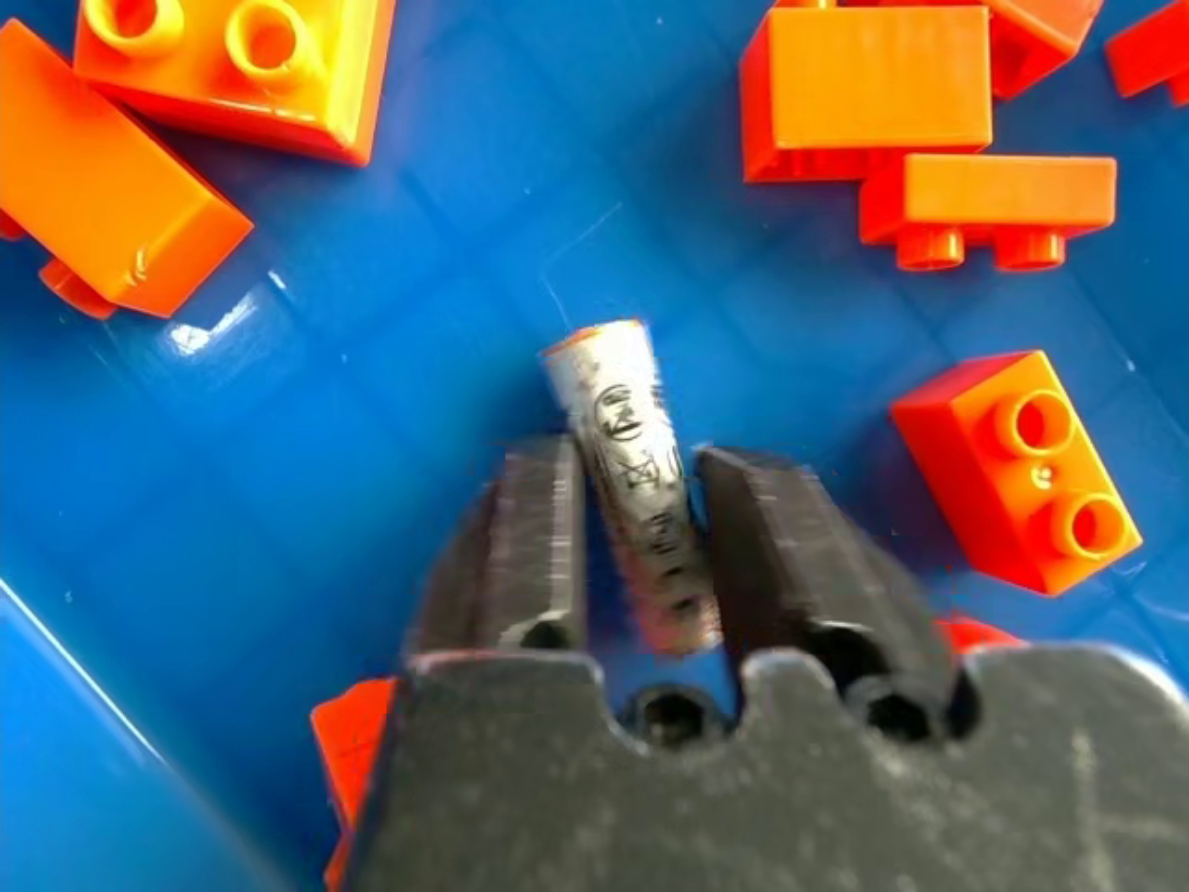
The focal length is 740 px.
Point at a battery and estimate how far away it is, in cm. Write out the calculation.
Position in the image: (632, 474)
Edge pixels: (590, 328), (679, 654)
Apparent size = sqrt((679 - 590)**2 + (654 - 328)**2) = 338 px
True size ~ 4.8 cm
Distance = focal length * true size / apparent size = 740 * 4.8 / 338 = 10.5 cm
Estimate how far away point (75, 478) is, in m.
0.105
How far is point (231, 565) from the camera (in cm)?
10.7
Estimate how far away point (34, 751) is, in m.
0.089
